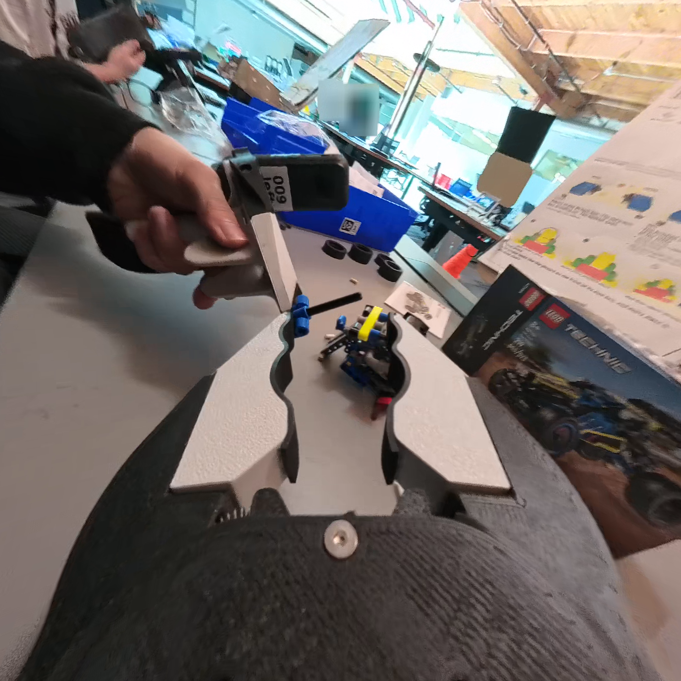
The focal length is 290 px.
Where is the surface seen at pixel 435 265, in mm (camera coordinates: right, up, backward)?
(255, 202, -771)

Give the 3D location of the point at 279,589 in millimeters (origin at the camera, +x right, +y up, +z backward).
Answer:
(-9, -38, -44)

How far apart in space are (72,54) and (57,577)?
1151 mm

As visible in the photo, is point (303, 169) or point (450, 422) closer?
point (450, 422)

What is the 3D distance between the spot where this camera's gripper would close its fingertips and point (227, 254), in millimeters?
78

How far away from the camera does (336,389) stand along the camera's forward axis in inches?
10.41

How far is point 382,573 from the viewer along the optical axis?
4.6 centimetres

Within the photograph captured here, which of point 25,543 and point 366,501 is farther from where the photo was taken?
point 366,501

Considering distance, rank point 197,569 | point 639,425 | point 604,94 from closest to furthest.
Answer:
point 197,569 < point 639,425 < point 604,94

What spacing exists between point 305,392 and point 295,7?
6.580 m

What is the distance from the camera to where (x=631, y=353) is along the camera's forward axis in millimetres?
232

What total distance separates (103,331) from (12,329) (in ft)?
0.147

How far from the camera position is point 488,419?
0.077 m

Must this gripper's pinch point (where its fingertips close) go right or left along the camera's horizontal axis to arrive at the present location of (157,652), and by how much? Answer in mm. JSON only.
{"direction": "left", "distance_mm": 25}

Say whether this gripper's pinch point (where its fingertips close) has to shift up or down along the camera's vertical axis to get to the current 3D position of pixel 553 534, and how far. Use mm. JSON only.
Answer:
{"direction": "down", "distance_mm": 51}

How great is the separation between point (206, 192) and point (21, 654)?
8.66 inches

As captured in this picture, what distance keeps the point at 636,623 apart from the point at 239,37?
6.514 m

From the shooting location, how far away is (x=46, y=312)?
200 mm

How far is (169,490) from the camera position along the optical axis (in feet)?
0.200

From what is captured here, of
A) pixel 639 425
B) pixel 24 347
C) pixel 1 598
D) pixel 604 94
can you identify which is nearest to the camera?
pixel 1 598

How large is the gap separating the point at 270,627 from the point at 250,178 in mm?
202

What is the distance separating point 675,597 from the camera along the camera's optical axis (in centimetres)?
24.9

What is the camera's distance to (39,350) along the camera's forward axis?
17.9cm

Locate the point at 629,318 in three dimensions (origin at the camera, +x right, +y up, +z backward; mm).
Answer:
(358, 27, -354)

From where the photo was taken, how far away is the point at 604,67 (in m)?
4.495

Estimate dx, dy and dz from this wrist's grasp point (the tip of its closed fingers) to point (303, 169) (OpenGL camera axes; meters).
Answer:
(-0.031, 0.132, -0.091)

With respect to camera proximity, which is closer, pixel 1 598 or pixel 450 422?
pixel 450 422
